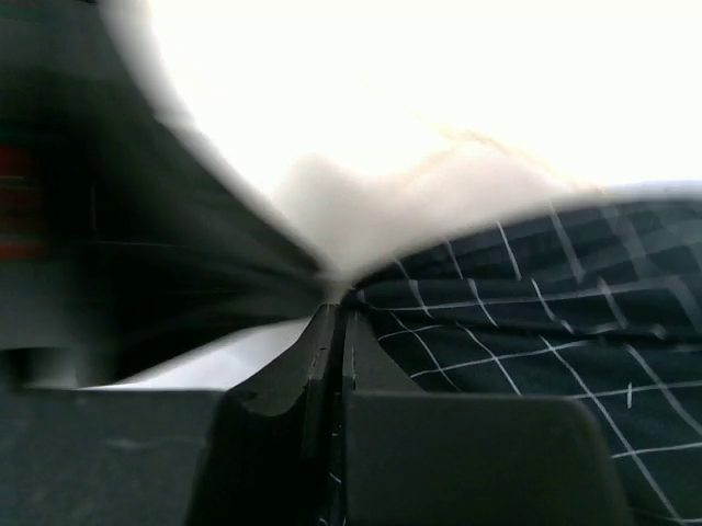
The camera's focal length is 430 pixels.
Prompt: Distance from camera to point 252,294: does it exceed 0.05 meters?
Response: Yes.

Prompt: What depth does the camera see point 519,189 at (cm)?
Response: 26.2 centimeters.

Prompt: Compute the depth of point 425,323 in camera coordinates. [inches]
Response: 9.6 inches.

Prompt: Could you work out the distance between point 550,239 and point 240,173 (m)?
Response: 0.229 meters.

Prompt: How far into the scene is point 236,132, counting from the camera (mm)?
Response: 344 millimeters.

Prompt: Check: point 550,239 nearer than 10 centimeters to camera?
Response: No.

